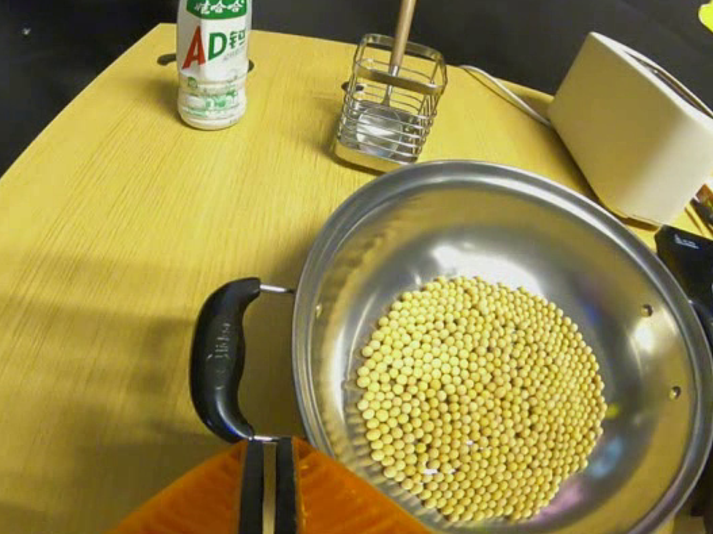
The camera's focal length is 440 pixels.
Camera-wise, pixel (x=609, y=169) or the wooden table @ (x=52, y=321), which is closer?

the wooden table @ (x=52, y=321)

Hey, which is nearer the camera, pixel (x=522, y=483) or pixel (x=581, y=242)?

pixel (x=522, y=483)

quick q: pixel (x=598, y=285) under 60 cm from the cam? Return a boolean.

true

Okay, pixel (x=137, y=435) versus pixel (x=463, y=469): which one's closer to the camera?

pixel (x=137, y=435)

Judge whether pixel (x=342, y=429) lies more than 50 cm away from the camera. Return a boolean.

false

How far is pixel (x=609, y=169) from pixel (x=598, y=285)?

20.2 cm

